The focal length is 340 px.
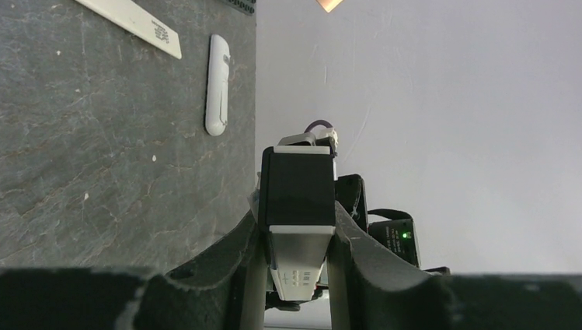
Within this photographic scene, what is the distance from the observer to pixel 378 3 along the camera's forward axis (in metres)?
0.817

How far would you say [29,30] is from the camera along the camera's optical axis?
0.195 m

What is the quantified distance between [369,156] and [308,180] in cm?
75.4

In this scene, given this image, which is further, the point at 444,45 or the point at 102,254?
the point at 444,45

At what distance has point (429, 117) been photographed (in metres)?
0.813

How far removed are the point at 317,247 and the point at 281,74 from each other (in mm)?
775

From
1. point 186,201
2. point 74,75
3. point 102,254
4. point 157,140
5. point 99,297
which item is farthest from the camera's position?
point 186,201

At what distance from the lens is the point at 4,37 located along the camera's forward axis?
0.180 m

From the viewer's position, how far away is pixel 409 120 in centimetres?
81.8

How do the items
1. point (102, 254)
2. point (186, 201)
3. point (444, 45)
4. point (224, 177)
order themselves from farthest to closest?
1. point (444, 45)
2. point (224, 177)
3. point (186, 201)
4. point (102, 254)

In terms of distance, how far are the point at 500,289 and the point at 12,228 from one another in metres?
0.232

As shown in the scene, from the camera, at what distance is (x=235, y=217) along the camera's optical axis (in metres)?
0.635

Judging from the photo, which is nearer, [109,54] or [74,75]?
[74,75]

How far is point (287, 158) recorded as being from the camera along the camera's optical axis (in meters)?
0.104

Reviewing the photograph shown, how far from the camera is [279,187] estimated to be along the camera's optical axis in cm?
10.1

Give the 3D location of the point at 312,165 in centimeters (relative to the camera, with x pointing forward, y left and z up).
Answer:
(10.4, -0.7, 0.0)

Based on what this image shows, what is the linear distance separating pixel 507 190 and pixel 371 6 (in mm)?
564

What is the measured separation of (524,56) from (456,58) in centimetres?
16.0

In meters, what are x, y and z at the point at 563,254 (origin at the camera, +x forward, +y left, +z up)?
(0.793, -0.672, -0.221)

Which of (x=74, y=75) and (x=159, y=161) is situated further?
(x=159, y=161)

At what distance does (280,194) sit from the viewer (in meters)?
0.100

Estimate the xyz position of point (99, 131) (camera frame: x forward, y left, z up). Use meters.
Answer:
(0.253, 0.143, 0.025)

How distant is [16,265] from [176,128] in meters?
0.219
